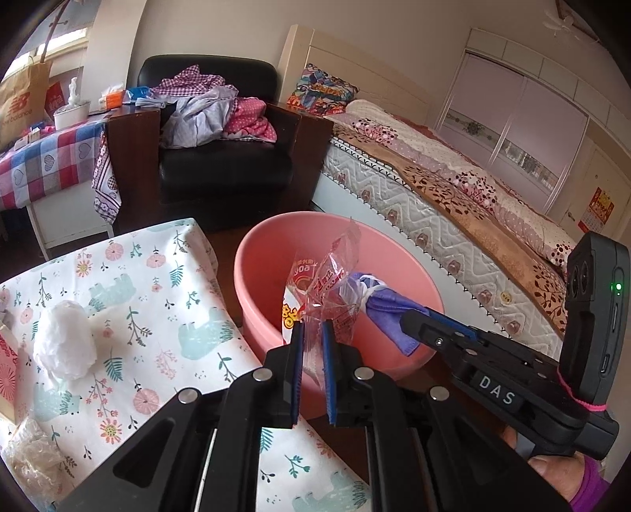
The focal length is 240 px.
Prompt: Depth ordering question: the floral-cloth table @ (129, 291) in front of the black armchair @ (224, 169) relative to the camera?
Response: yes

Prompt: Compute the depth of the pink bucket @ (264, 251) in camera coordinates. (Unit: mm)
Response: 263mm

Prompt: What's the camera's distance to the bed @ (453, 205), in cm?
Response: 70cm

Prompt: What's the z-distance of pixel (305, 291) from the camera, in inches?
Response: 6in

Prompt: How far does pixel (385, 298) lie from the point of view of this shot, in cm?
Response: 18cm

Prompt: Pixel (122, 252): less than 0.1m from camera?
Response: no

